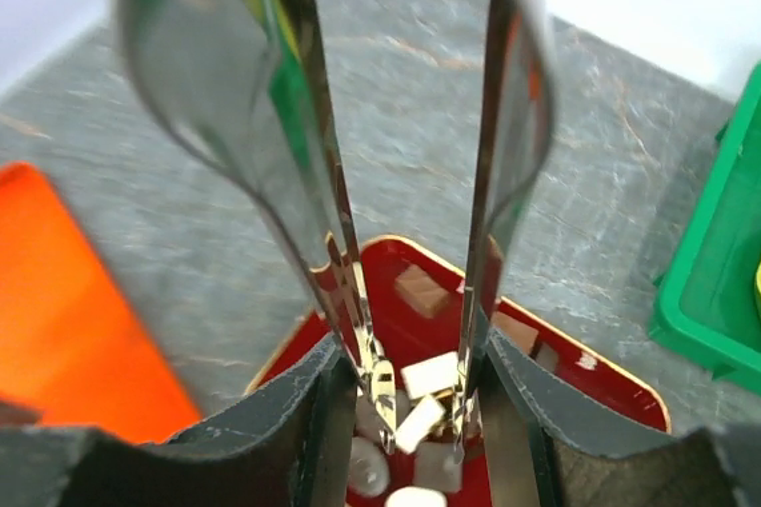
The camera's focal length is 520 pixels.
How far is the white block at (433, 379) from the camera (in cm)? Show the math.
Physical size ~ 2.0 cm
Edge pixels: (427, 360), (438, 391)
Size in the image = sqrt((438 - 427)**2 + (391 - 360)**2) = 33 px
Depth = focal length * physical size / size in the image = 520 * 2.0 / 33 = 31.5 cm
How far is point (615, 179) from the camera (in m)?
0.42
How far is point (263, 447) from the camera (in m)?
0.07
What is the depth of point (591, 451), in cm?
6.4
